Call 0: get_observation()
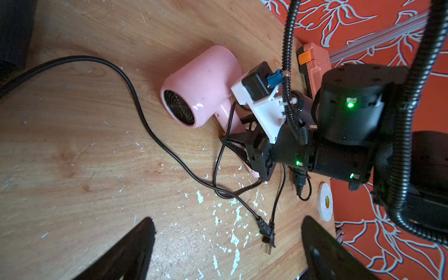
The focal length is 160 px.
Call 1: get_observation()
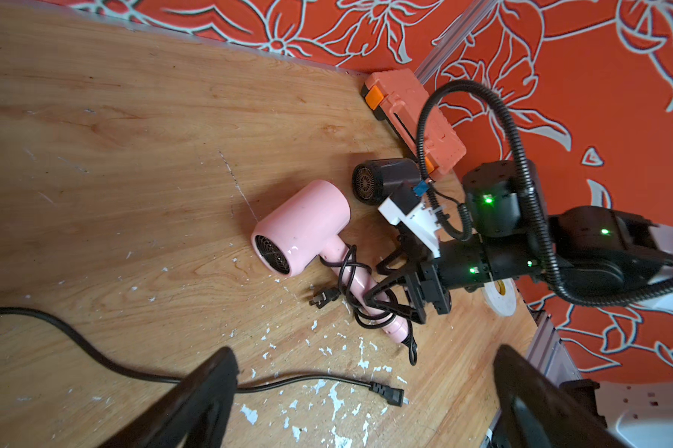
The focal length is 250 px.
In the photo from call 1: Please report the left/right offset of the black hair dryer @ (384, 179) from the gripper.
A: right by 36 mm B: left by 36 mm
A: right by 36 mm
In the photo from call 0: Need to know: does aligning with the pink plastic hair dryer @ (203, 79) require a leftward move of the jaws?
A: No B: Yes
B: Yes
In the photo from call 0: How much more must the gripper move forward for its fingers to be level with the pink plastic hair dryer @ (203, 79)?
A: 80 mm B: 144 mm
B: 144 mm
